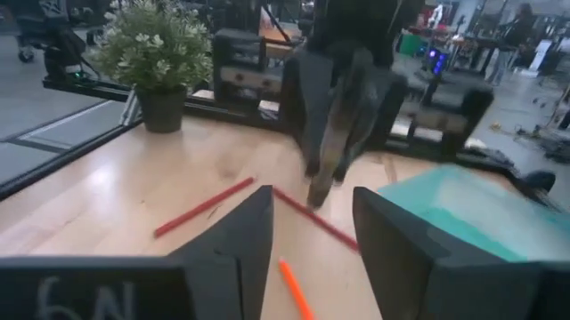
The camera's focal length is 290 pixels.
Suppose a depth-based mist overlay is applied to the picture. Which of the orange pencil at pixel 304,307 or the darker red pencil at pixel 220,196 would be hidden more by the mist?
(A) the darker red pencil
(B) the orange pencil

(A) the darker red pencil

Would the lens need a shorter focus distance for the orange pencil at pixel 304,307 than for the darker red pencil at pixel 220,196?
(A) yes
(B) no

(A) yes

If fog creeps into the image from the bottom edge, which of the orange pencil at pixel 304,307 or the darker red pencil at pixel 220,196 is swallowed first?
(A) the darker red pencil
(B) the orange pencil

(B) the orange pencil

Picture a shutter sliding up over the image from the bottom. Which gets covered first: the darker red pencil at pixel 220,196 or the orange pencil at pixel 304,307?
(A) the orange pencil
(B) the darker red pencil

(A) the orange pencil

